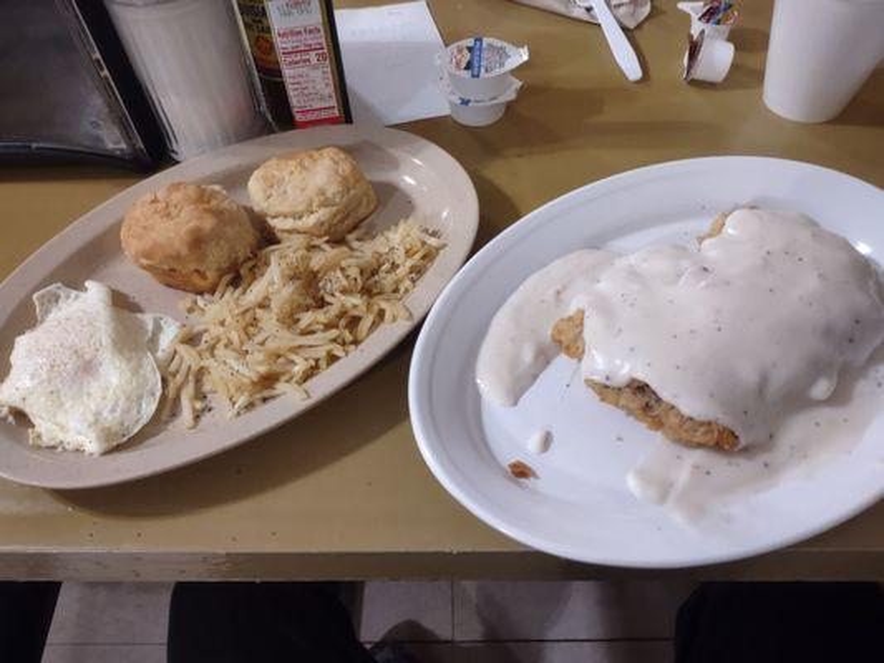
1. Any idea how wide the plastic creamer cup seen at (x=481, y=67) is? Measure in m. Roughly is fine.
0.05
